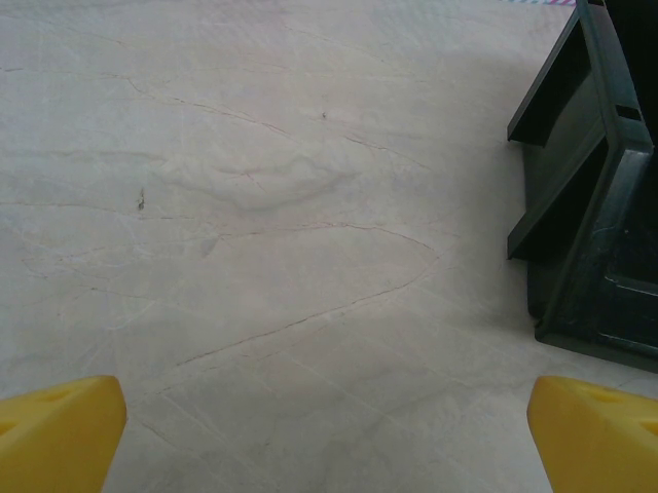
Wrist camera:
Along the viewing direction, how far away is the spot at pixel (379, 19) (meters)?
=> 0.323 meters
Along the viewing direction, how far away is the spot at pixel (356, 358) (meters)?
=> 0.150 meters
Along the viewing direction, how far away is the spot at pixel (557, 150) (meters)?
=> 0.174 meters
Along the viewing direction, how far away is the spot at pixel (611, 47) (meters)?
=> 0.149 meters
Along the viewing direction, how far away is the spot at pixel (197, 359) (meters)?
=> 0.144 meters
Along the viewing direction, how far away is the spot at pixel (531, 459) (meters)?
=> 0.135 meters
